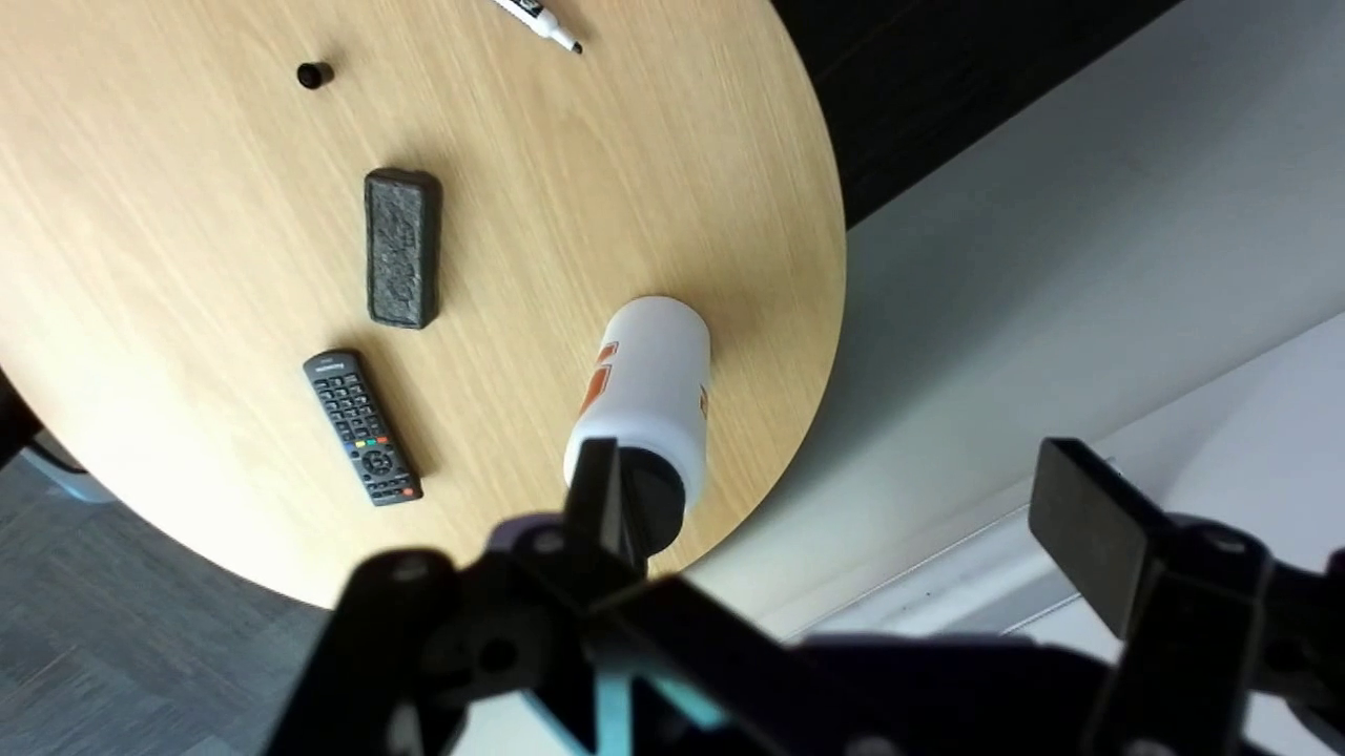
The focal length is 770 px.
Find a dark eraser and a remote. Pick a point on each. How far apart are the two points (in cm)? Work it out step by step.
Dark eraser: at (404, 192), depth ≈ 57.9 cm
Remote: at (333, 371), depth ≈ 65.4 cm
Difference across the image ≈ 15.9 cm
Depth difference = 65.4 - 57.9 = 7.5 cm
Straight-line distance = √(difference across the image² + depth difference²) = √(15.9² + 7.5²) = 17.6 cm
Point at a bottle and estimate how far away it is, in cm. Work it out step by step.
Location: (646, 400)
Opposite edges: (583, 400), (705, 440)
Apparent span = √((705 - 583)² + (440 - 400)²) = 128 px
Real span ≈ 8.6 cm
Depth = focal length · real span / apparent span = 770 · 8.6 / 128 = 51.7 cm
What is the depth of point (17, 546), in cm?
170.3
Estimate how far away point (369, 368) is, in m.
0.679
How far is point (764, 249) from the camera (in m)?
0.616
